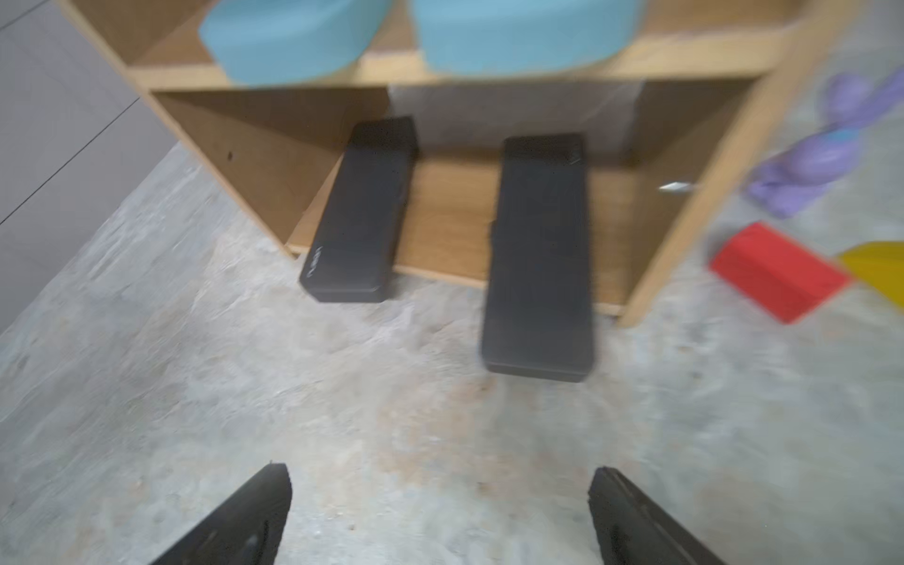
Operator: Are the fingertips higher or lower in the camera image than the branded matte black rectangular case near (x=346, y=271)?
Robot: Lower.
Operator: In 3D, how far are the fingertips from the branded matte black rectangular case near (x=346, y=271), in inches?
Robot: 7.4 in.
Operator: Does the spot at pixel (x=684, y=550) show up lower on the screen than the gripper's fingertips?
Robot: Yes.
